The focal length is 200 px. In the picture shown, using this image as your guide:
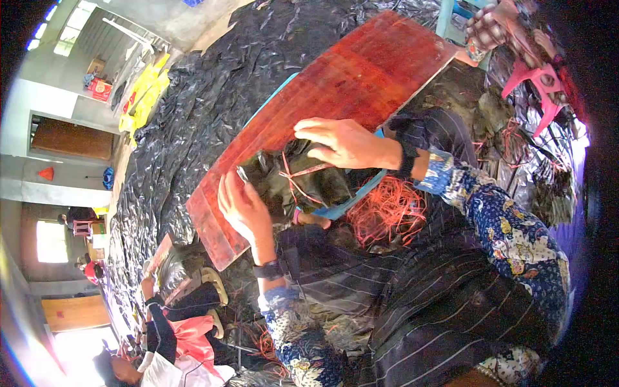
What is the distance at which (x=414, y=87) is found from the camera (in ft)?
1.123

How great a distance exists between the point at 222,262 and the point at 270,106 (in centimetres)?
43.9

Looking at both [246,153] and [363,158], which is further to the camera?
[246,153]

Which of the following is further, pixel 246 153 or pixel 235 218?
pixel 246 153

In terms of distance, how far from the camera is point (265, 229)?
36.4 centimetres

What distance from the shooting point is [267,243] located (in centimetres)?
35.9

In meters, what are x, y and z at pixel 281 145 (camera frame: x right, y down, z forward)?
(-0.035, -0.106, 0.447)

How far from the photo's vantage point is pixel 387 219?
2.392 ft

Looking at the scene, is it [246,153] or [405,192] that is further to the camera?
[405,192]

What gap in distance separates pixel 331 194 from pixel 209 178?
1.142 feet

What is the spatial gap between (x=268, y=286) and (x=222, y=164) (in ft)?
1.127

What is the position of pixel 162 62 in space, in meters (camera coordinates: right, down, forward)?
(-1.407, -1.351, 1.382)

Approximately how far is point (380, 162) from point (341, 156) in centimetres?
6.2

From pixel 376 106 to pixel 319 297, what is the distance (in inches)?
17.39

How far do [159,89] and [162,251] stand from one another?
163.4cm

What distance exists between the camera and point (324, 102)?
0.412m

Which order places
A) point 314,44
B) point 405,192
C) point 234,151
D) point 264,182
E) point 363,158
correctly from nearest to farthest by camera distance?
point 363,158 → point 264,182 → point 234,151 → point 405,192 → point 314,44

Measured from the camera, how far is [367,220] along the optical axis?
771 mm

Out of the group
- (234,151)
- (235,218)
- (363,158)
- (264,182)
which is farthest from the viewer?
(234,151)

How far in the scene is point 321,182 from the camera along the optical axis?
39.7 centimetres

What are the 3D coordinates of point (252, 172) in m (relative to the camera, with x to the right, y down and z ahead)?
(-0.103, -0.045, 0.453)

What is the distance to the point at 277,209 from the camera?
0.427 metres

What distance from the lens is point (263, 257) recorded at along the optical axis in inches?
13.79
